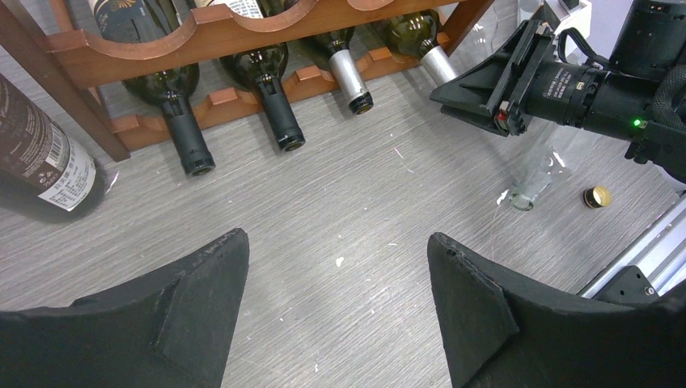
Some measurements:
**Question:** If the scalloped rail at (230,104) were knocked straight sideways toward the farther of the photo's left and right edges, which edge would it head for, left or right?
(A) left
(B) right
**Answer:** (B)

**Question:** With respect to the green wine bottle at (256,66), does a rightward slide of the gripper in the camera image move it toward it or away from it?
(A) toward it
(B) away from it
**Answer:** (B)

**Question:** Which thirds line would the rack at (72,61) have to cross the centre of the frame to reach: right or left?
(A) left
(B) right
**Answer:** (B)

